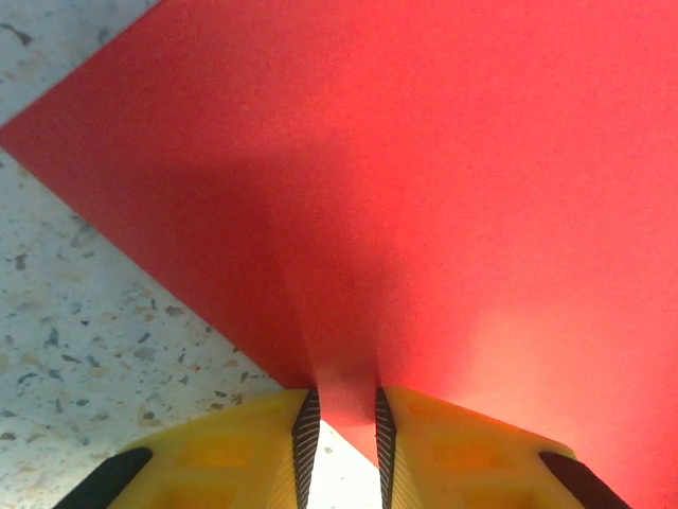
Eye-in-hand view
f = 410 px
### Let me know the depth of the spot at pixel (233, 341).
8 cm

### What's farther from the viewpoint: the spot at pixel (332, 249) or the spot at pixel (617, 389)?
the spot at pixel (617, 389)

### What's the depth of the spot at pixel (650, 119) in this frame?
8 cm

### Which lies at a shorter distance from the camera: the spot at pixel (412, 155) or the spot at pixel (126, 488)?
the spot at pixel (126, 488)

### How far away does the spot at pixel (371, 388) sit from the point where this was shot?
9 cm

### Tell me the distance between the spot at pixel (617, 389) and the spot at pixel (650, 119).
7 cm

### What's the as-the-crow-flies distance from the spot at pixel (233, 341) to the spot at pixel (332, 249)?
3 cm

